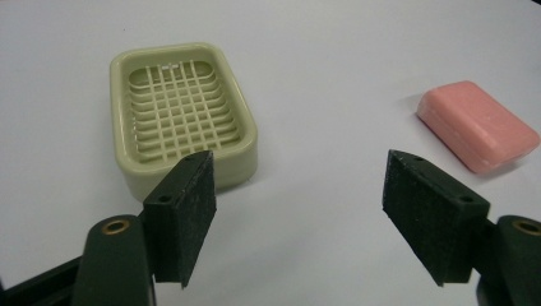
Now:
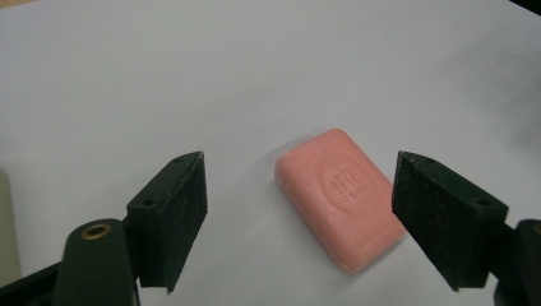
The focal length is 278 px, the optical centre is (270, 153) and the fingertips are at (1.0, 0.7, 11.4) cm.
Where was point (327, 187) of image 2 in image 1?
[468, 110]
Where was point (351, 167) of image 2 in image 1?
[482, 102]
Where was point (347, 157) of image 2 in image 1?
[478, 96]
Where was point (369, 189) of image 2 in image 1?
[500, 115]
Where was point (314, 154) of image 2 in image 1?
[453, 92]
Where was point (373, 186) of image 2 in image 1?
[502, 114]
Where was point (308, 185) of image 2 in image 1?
[454, 107]
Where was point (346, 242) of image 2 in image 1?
[489, 142]
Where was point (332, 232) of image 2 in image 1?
[476, 136]
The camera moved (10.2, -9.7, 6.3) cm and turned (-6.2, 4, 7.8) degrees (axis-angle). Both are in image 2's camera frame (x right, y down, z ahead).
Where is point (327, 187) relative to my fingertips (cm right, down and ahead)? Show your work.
Match in image 1: (468, 110)
Lens distortion: small
Corrected for the turn = (468, 110) rotated by (6.2, -4, -7.8) degrees = (436, 56)
Disparity in y = 56 - 187 = -131 px
Pixels from centre = 56 - 153 = -97 px
Depth = (focal length * move down - pixels from centre * move ahead) / disparity = (278 * (-9.7) - (-97) * 6.3) / (-131) = (-2696.6 - (-611.1)) / (-131) = -2085.5 / (-131) = 15.9 cm
Right of the camera = (x - centre x) * depth / focal length = (327 - 270) * 15.9 / 278 = 3.3 cm
Down from the camera = (y - centre y) * depth / focal length = (187 - 153) * 15.9 / 278 = 1.9 cm
Offset = (right, down, depth) - fingertips = (3.3, 1.9, 15.9) - (1.0, 0.7, 11.4) = (2.3, 1.2, 4.5) cm
Would the fingertips close on that exact spot? no
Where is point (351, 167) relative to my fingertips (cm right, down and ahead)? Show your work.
Match in image 1: (482, 102)
Lens distortion: small
Corrected for the turn = (482, 102) rotated by (6.2, -4, -7.8) degrees = (448, 47)
Disparity in y = 47 - 167 = -120 px
Pixels from centre = 47 - 153 = -106 px
Depth = (focal length * move down - pixels from centre * move ahead) / disparity = (278 * (-9.7) - (-106) * 6.3) / (-120) = (-2696.6 - (-667.8)) / (-120) = -2028.8 / (-120) = 16.9 cm
Right of the camera = (x - centre x) * depth / focal length = (351 - 270) * 16.9 / 278 = 4.9 cm
Down from the camera = (y - centre y) * depth / focal length = (167 - 153) * 16.9 / 278 = 0.9 cm
Offset = (right, down, depth) - fingertips = (4.9, 0.9, 16.9) - (1.0, 0.7, 11.4) = (3.9, 0.2, 5.5) cm
Would the fingertips close on that exact spot? no
